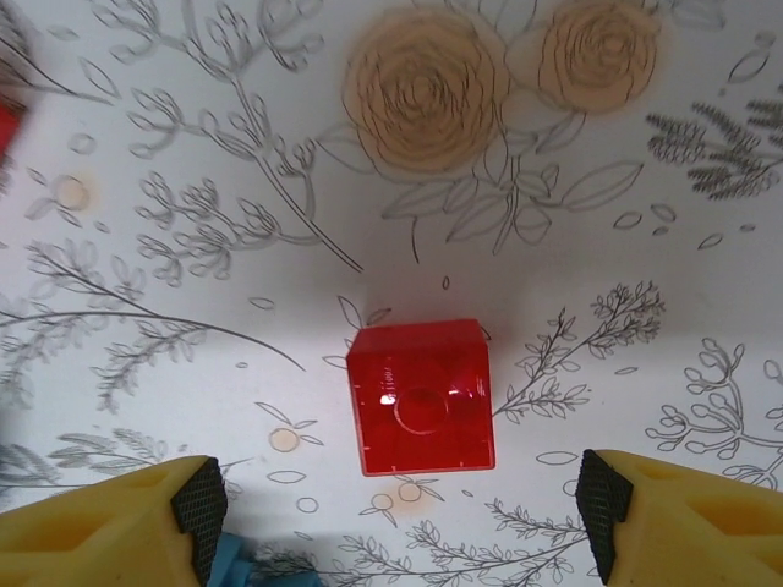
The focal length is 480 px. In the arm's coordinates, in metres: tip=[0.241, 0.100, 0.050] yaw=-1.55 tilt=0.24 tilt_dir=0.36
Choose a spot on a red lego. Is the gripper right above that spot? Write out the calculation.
Red lego: pixel (420, 376)
Spot straight below the gripper: (405, 434)
Gap right in the picture ≈ 0.003 m
Gap up in the picture ≈ 0.015 m
Picture right, in the arm's axes = (cos(yaw), sin(yaw)) = (cos(-1.55), sin(-1.55)) = (0.021, -1.000)
Picture up, in the arm's axes = (-sin(yaw), cos(yaw)) = (1.000, 0.021)
Move = gap right · picture right + gap up · picture up = 0.003 · (0.021, -1.000) + 0.015 · (1.000, 0.021) = (0.015, -0.003) m
Target = tip + move = (0.241, 0.100) + (0.015, -0.003) = (0.256, 0.097) m
Distance to move = √(0.015² + (-0.003)²) = 0.015 m
Lined up (within 0.02 m)? 0.015 < 0.02, so yes
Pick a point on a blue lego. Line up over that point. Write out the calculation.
Blue lego: pixel (233, 565)
Spot straight below the gripper: (405, 434)
Gap right in the picture ≈ -0.055 m
Gap up in the picture ≈ -0.056 m
Picture right, in the arm's axes = (cos(yaw), sin(yaw)) = (cos(-1.55), sin(-1.55)) = (0.021, -1.000)
Picture up, in the arm's axes = (-sin(yaw), cos(yaw)) = (1.000, 0.021)
Move = gap right · picture right + gap up · picture up = -0.055 · (0.021, -1.000) + (-0.056) · (1.000, 0.021) = (-0.057, 0.054) m
Target = tip + move = (0.241, 0.100) + (-0.057, 0.054) = (0.184, 0.154) m
Distance to move = √((-0.057)² + 0.054²) = 0.079 m
Already lined up (within 0.02 m)? 0.079 ≥ 0.02, so no
